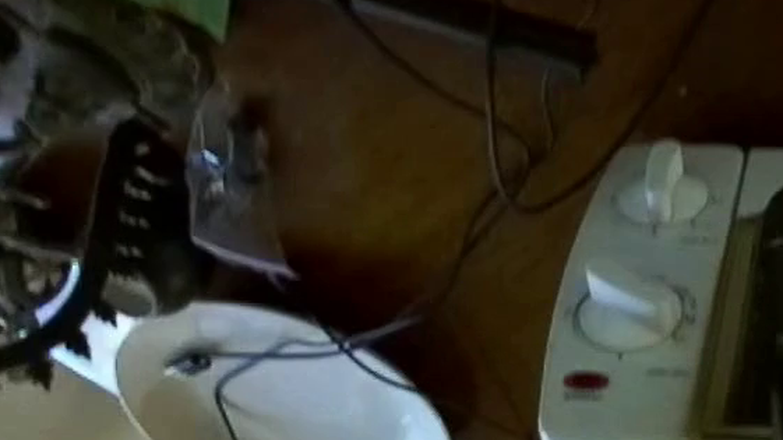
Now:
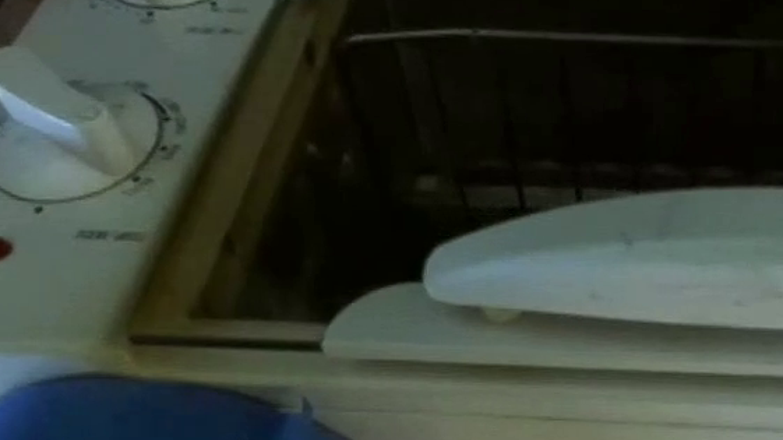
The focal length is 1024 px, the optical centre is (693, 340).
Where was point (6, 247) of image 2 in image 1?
[605, 379]
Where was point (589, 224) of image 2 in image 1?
out of view
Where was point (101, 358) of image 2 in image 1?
out of view
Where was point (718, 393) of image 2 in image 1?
out of view
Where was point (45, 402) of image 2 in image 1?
out of view
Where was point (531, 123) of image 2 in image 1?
out of view
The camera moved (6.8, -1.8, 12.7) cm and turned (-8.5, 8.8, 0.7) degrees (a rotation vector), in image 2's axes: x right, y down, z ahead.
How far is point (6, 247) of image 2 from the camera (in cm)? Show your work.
In image 1: (605, 379)
Lens distortion: small
With the camera's turn undone = (605, 379) rotated by (8.5, -8.8, -0.7) degrees = (441, 227)
Parallax in x = 441 - 6 = 435 px
Pixels from centre = 441 - 693 = -252 px
Depth = (focal length · move right - pixels from centre · move ahead) / parallax = (1024 · 6.8 - (-252) · 12.7) / 435 = (6963.2 - (-3200.4)) / 435 = 10163.6 / 435 = 23.4 cm
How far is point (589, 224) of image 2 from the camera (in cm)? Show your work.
In image 1: out of view, so can't triangulate
Depth ≈ 19.9 cm
